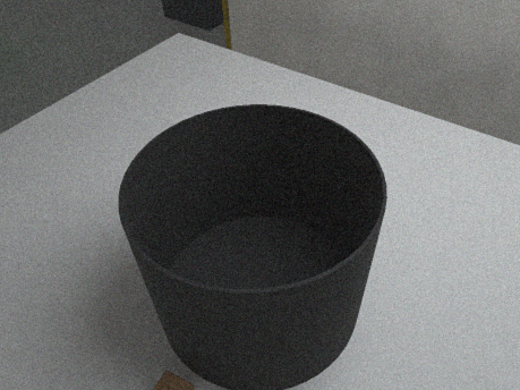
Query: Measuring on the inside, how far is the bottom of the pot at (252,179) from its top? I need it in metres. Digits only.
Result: 0.096
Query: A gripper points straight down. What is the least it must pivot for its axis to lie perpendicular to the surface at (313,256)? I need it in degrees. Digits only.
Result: 0
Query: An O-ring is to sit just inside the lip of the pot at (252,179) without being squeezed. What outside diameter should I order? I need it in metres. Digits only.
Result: 0.130
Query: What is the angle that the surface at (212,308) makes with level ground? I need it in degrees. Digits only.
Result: 88
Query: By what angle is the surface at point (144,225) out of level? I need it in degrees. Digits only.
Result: 88
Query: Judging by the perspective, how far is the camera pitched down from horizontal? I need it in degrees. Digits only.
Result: 45
